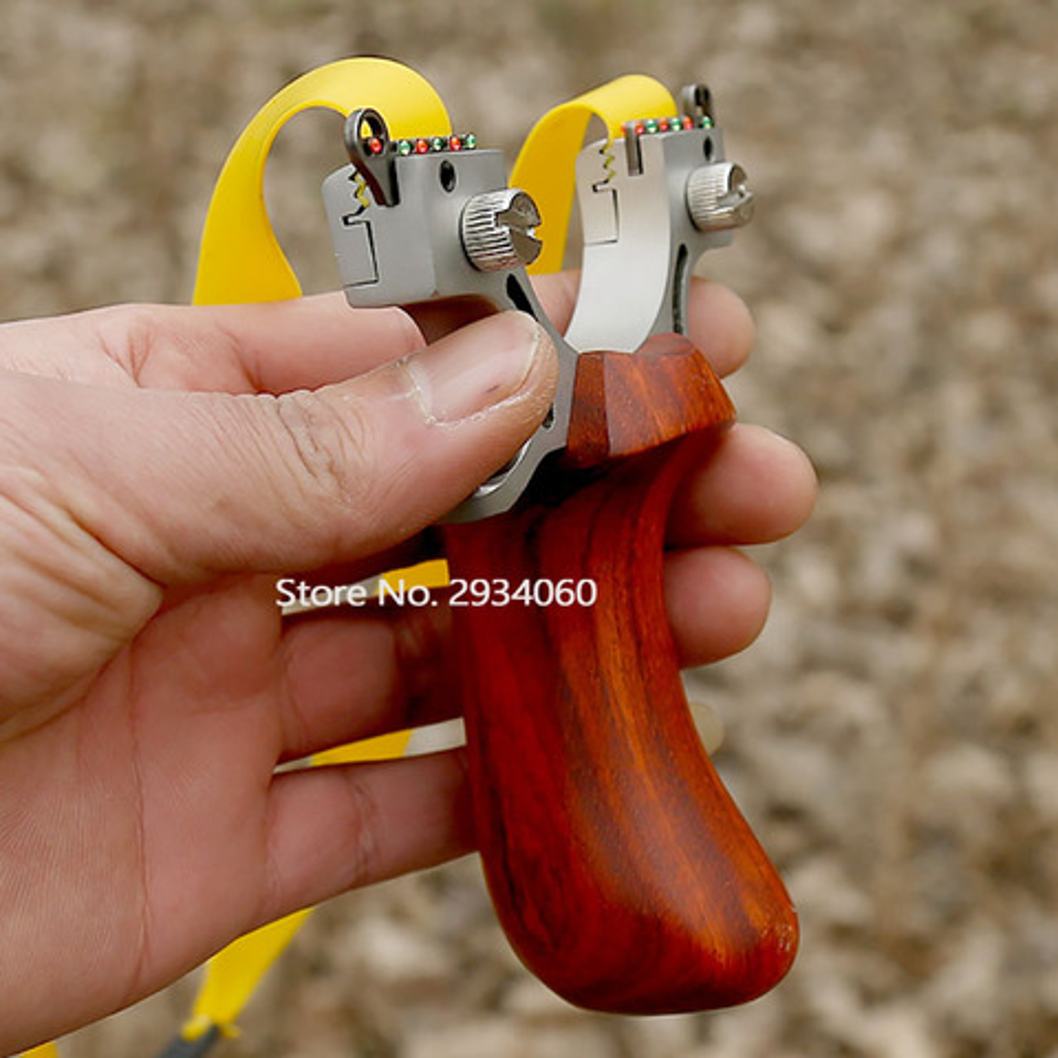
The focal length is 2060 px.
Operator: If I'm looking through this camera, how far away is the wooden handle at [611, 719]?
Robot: 282 mm.
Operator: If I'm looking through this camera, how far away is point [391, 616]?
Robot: 333 mm.
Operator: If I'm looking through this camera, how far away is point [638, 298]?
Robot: 304 mm.
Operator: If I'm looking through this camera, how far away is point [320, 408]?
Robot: 259 mm.
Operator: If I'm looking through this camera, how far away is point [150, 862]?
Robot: 292 mm.
